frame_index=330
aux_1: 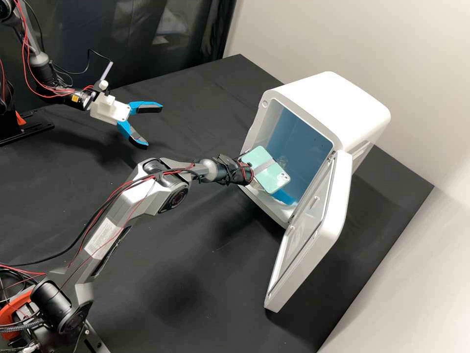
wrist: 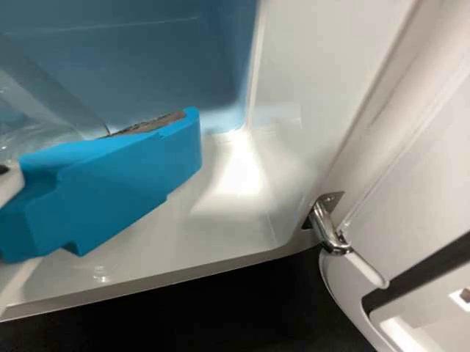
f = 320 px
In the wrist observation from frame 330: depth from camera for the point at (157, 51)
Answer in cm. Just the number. 23.2
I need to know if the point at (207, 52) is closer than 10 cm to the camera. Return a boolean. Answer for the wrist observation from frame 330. False
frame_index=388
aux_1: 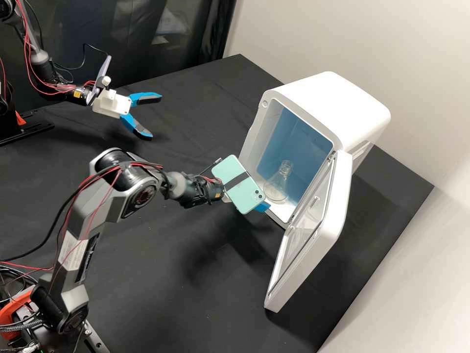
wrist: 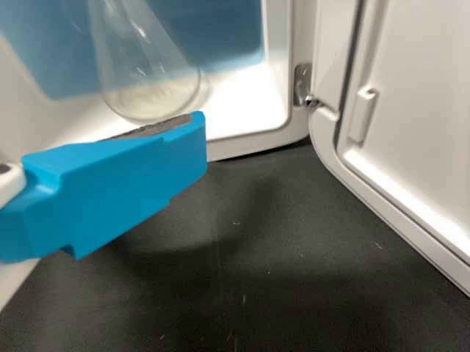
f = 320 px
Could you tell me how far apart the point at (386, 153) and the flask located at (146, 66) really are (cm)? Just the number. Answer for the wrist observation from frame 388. 22.8
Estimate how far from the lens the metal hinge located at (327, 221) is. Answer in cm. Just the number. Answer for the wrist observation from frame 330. 14.3
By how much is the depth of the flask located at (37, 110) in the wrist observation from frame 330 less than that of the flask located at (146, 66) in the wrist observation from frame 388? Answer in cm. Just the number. 10.3
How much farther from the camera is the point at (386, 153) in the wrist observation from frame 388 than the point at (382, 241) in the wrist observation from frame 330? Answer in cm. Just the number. 6.4
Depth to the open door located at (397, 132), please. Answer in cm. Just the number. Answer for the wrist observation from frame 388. 17.1
